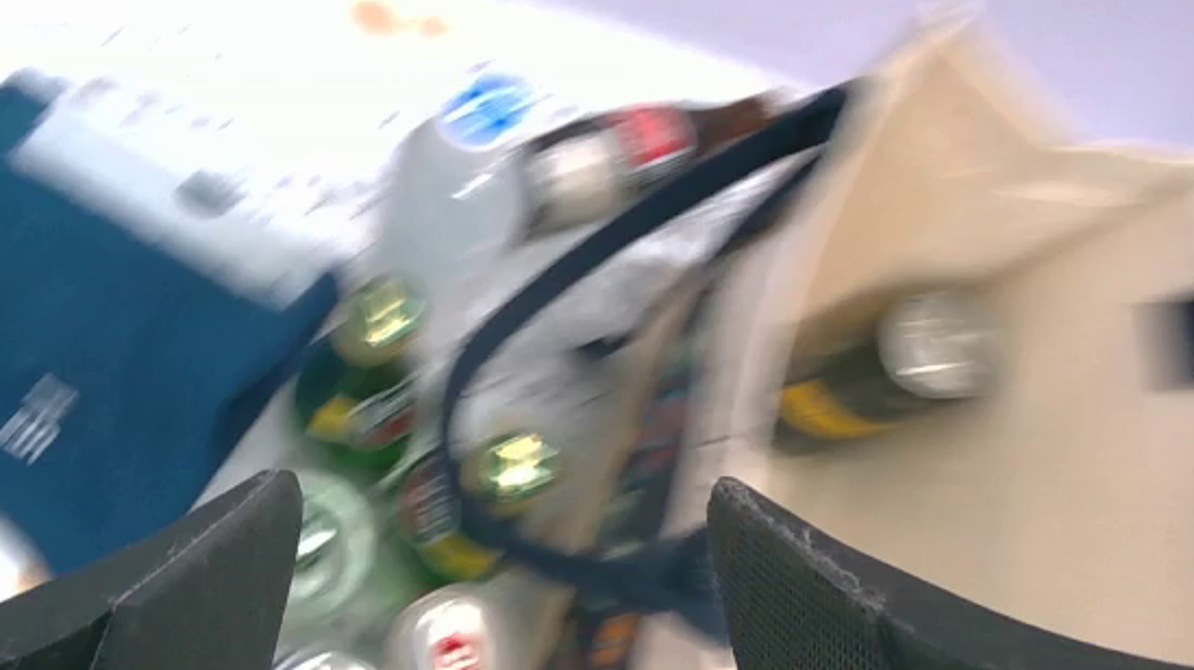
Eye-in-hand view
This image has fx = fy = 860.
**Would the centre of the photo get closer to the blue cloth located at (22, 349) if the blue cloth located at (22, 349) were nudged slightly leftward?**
No

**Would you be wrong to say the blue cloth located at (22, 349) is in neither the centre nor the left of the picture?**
Yes

